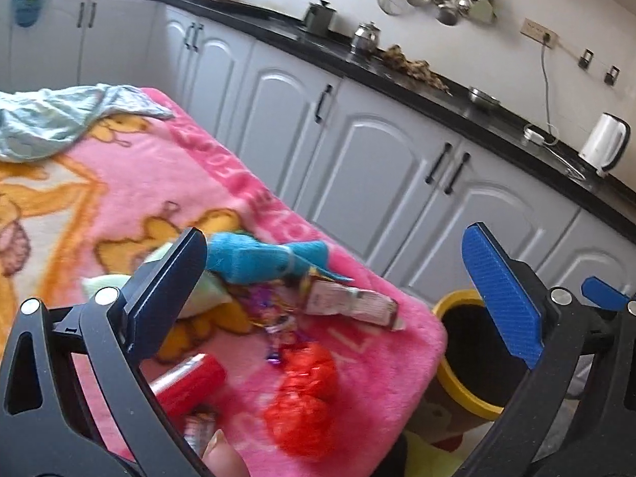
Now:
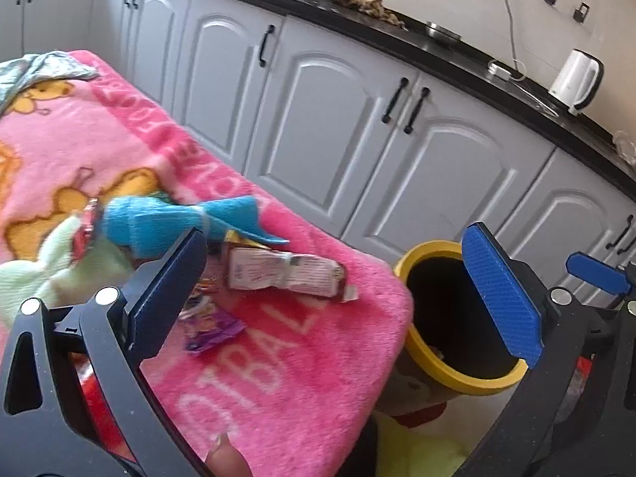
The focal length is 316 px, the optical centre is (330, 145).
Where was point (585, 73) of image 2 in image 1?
[612, 136]
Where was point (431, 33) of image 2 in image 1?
[473, 98]
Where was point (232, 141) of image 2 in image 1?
[281, 189]
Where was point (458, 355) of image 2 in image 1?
[478, 395]
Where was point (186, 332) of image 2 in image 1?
[271, 344]
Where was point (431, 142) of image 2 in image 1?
[468, 203]
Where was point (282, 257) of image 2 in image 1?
[350, 290]
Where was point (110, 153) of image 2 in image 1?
[193, 192]
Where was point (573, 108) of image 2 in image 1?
[601, 170]
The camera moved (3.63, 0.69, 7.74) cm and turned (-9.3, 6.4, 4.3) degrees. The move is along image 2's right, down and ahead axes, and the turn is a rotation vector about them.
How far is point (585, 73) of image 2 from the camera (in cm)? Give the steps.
In image 1: (612, 136)
Lens distortion: too large to triangulate
Estimated depth ≈ 79.9 cm
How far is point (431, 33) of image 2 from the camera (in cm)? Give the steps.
In image 1: (473, 98)
Lens distortion: too large to triangulate
Estimated depth ≈ 103.5 cm
